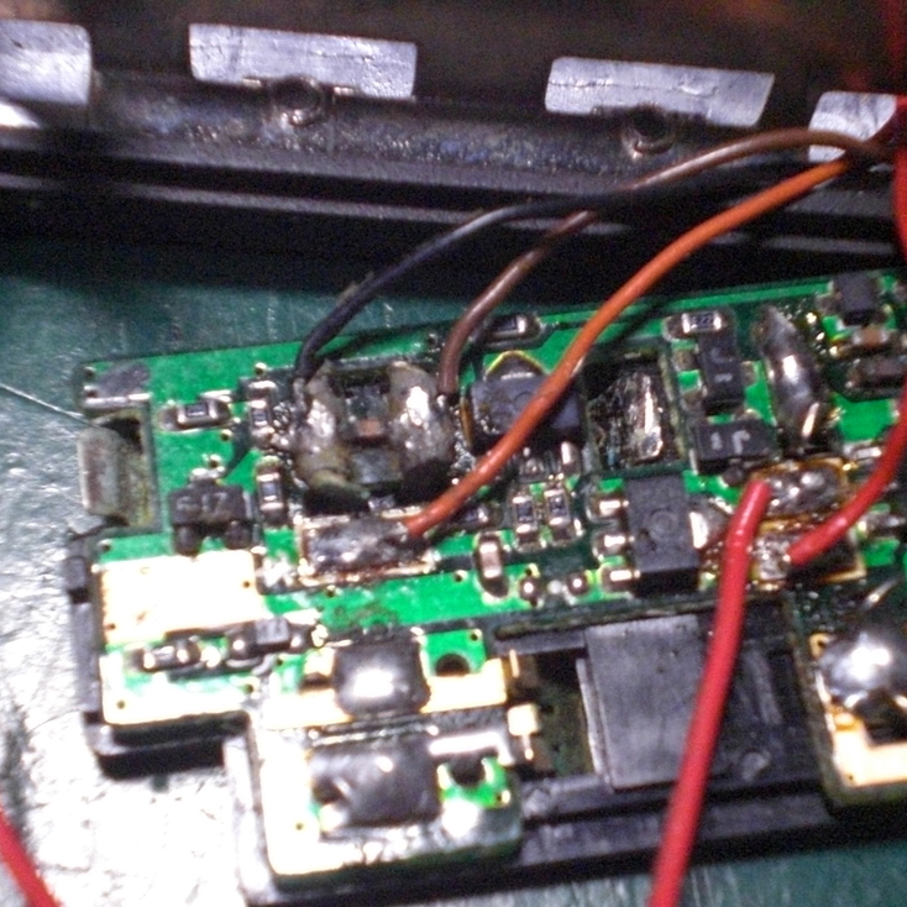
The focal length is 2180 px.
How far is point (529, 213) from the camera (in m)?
0.089
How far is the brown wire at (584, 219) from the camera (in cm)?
9.1
